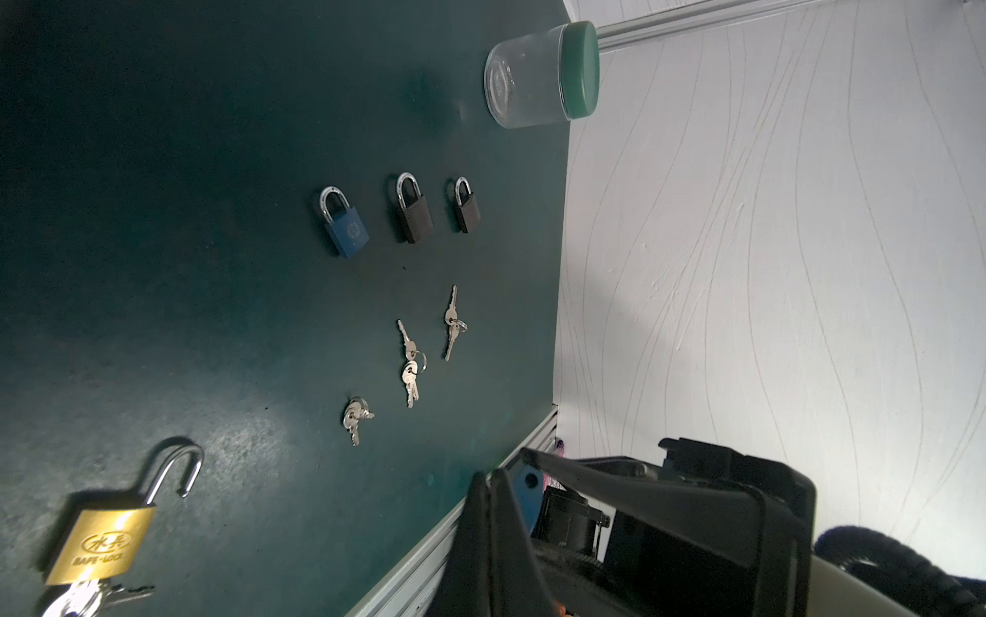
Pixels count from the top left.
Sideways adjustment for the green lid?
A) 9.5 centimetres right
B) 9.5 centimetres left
A) 9.5 centimetres right
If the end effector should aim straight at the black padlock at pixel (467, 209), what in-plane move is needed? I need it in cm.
1.5 centimetres left, 0.2 centimetres up.
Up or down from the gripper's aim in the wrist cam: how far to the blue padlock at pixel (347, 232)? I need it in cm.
2.0 centimetres up.
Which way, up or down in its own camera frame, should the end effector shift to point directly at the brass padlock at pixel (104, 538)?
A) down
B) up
A) down
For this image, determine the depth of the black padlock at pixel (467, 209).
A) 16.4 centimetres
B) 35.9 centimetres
B) 35.9 centimetres
